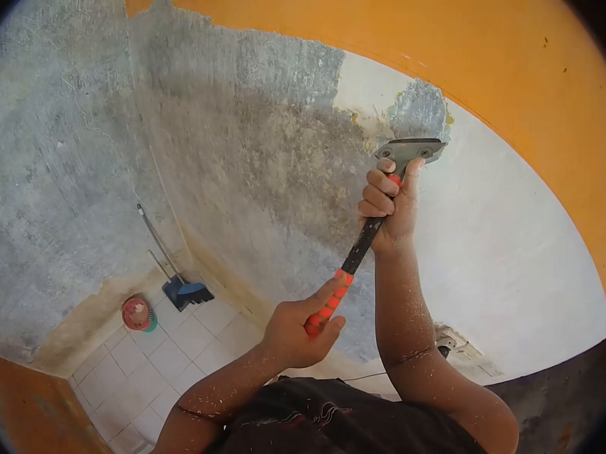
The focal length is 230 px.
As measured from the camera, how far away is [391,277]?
0.30 m

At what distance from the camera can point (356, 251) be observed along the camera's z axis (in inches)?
11.04

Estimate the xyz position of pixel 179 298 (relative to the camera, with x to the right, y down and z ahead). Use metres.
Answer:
(-1.032, 0.597, 1.690)

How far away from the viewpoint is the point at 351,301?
2.157 ft

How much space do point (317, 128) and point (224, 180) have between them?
41.8 cm

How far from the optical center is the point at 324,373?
4.309 feet

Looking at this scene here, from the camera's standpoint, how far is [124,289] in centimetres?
134.2

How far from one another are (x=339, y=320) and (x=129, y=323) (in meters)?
1.78

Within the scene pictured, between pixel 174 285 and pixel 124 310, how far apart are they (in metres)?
0.52

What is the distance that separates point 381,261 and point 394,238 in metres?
0.04

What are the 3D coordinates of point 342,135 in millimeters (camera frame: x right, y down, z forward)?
(67, -152, 362)

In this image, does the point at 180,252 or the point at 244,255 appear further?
the point at 180,252

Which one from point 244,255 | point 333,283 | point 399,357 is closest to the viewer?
point 333,283

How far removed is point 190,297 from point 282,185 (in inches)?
64.71

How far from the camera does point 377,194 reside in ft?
0.87

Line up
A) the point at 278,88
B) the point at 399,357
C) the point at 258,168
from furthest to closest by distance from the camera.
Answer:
1. the point at 258,168
2. the point at 278,88
3. the point at 399,357

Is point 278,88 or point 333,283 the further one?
point 278,88

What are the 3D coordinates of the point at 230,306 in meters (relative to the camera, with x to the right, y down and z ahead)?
(-0.604, 0.666, 1.820)

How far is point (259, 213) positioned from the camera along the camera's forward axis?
0.69 metres

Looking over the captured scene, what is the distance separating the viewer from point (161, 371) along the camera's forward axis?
1.35 m

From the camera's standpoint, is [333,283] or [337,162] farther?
[337,162]

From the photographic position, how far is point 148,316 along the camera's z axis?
1429mm

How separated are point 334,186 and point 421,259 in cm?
22.7
